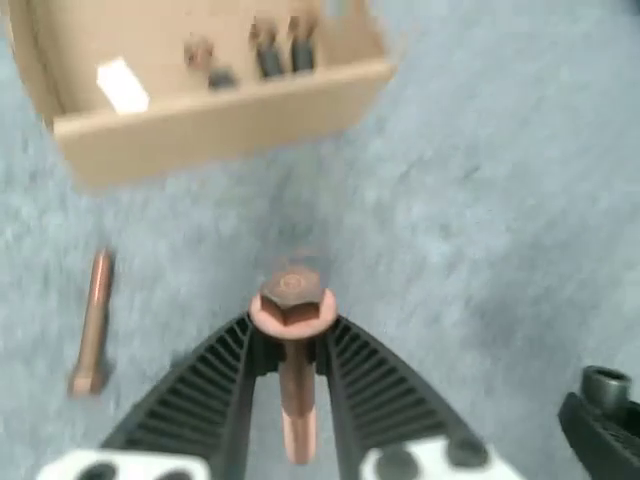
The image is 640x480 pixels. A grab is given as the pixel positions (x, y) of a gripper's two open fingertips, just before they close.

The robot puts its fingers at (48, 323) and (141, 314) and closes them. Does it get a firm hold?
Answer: Yes

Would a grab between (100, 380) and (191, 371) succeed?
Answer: No

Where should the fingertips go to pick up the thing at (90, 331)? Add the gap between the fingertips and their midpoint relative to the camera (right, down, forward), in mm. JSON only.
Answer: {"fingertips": [[64, 318], [128, 320]], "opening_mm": 32, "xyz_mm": [-121, 43, 246]}

